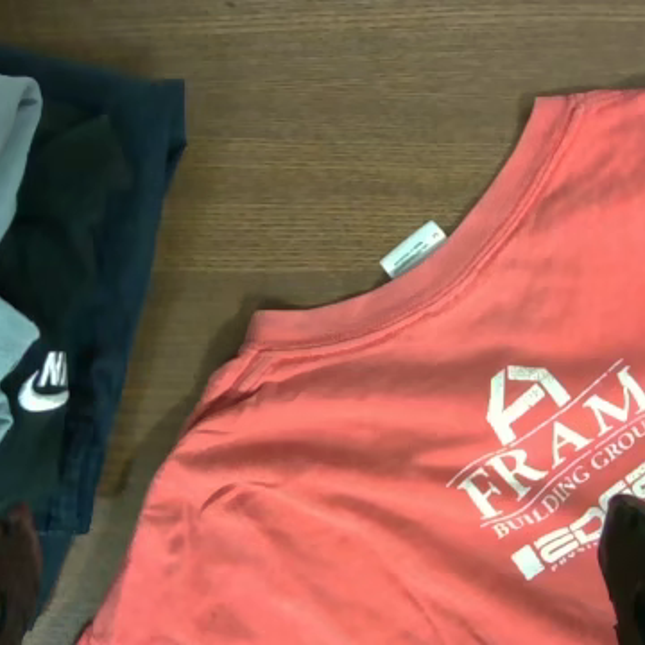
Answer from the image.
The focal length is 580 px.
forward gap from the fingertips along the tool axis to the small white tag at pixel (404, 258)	19.9 cm
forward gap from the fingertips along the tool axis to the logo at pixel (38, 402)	12.7 cm
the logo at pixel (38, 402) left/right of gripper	left
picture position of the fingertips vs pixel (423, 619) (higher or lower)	higher
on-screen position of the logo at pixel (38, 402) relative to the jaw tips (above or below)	above
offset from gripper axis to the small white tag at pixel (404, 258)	right: 4.0 cm, then down: 2.5 cm
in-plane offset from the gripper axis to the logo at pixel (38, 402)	left: 11.5 cm, then down: 6.1 cm
